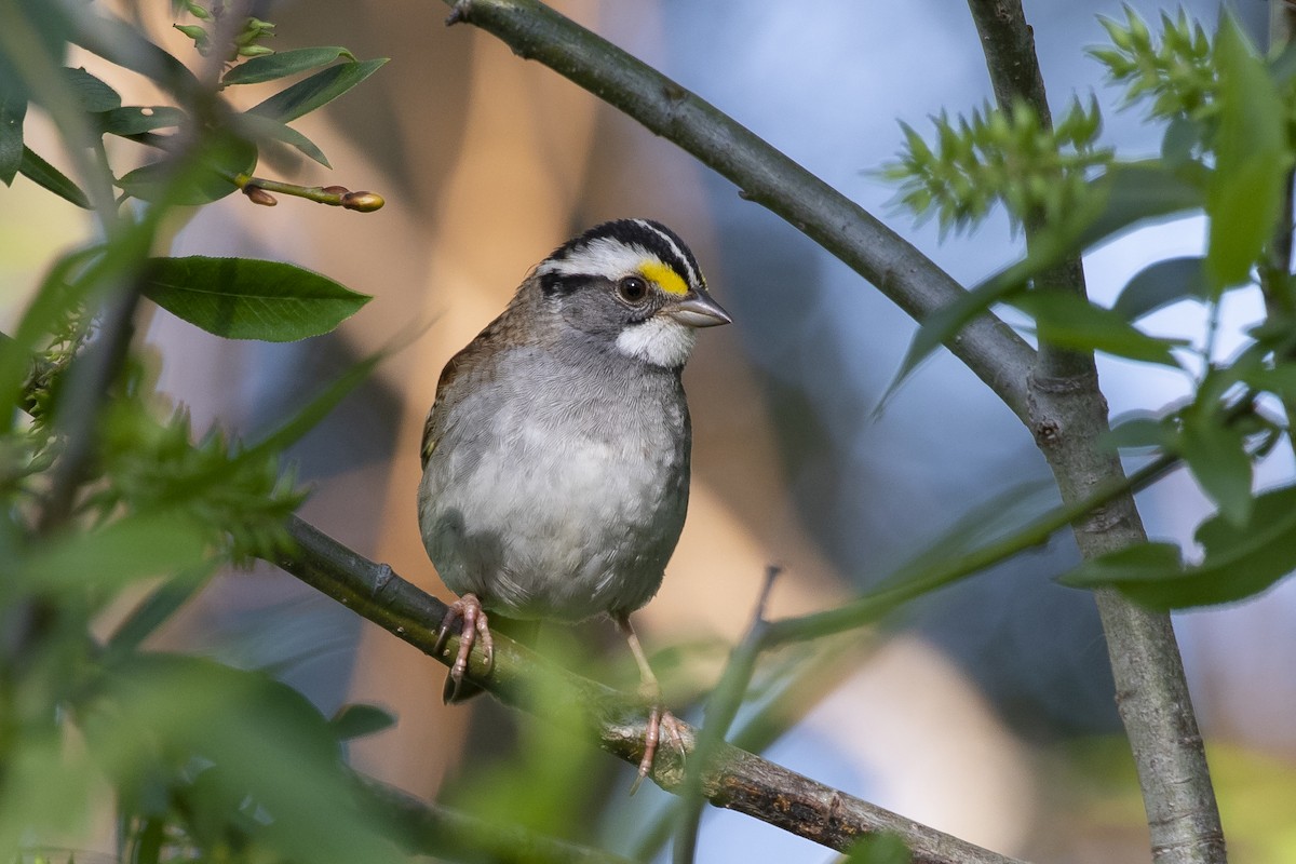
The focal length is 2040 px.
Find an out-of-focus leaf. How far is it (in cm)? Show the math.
Pixel: (1065, 240)
Edges: (883, 397), (1198, 164)
Size in pixels = sqrt((1198 - 883)^2 + (397 - 164)^2) = 392 px
Actual size ≈ 6.6 cm
Distance = focal length * actual size / size in pixels = 2040 * 6.6 / 392 = 34.3 cm
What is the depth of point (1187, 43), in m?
0.38
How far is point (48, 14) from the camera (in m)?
0.34
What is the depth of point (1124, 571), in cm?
34.2
